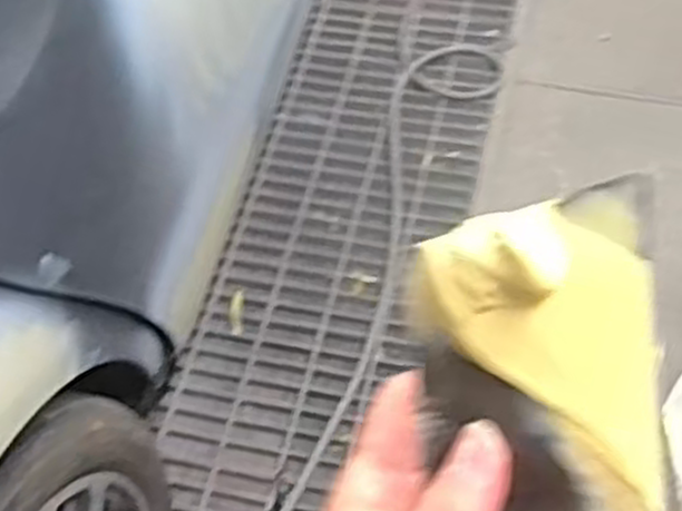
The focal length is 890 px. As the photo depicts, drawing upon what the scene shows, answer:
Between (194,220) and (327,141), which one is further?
(327,141)

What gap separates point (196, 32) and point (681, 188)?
0.993 metres

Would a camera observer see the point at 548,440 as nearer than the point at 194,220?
Yes

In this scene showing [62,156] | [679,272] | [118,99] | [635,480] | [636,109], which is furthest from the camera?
[636,109]

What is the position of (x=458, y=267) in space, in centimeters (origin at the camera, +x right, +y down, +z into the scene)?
(3.4, 0.4, 25.7)

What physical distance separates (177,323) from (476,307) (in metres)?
0.987

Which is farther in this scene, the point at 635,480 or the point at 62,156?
the point at 62,156

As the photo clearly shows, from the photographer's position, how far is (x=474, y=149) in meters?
1.811

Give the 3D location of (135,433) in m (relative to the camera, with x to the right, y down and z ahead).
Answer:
(-0.264, 0.230, 1.151)

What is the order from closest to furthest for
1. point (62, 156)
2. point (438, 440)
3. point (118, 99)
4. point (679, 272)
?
point (438, 440), point (62, 156), point (118, 99), point (679, 272)

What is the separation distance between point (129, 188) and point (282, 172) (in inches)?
32.30

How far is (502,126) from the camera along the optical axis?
71.20 inches

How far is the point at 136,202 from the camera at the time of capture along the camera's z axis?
100.2 cm

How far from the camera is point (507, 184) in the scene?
5.695ft

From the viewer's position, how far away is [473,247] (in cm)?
25.5

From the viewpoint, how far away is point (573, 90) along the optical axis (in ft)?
5.975

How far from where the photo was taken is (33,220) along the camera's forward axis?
2.716 ft

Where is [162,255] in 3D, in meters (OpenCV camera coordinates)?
(-0.219, 0.000, 1.102)

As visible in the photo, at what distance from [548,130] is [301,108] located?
0.516m

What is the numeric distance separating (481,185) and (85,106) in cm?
104.2

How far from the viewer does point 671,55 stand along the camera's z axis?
182.3cm

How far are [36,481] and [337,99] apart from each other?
1.157m

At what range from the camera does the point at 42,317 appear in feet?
2.859
